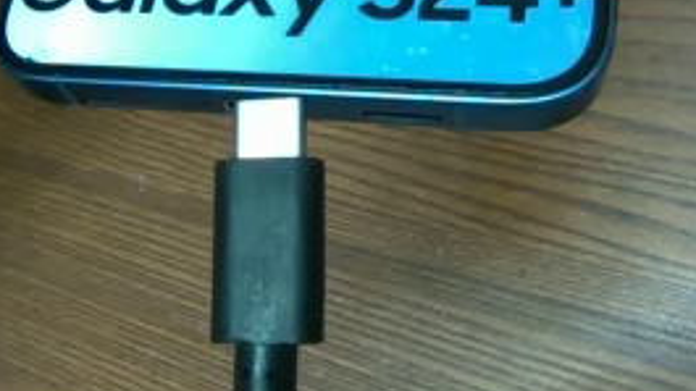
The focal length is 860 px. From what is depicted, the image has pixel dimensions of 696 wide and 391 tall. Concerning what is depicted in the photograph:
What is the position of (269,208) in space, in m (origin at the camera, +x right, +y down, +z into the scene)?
(-0.009, 0.001, 0.092)

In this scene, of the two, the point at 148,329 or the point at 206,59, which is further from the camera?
the point at 148,329

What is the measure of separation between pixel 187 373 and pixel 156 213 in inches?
2.59

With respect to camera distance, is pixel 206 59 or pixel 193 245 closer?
pixel 206 59

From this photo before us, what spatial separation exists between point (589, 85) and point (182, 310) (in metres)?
0.261

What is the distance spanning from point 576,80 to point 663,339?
208 mm

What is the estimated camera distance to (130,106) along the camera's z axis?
0.354 feet

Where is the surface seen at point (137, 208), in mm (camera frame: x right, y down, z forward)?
(-87, 5, 346)

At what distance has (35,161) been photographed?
1.207 feet

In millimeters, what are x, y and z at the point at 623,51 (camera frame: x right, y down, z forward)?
(94, -50, 300)

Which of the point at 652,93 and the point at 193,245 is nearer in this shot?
the point at 652,93

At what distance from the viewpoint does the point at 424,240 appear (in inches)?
12.08

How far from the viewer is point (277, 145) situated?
0.310 feet

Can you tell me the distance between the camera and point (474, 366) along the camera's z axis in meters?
0.292

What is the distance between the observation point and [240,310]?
0.090 m

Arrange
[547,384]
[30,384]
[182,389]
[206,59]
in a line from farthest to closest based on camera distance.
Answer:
[30,384] > [182,389] > [547,384] > [206,59]

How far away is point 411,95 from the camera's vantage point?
93 mm

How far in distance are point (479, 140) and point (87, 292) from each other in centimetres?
16.9

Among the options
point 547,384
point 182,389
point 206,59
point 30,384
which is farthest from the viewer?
point 30,384

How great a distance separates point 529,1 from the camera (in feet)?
0.309

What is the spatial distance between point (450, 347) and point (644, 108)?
10.3cm

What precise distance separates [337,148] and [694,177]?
123 millimetres

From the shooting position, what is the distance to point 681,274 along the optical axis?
0.279m
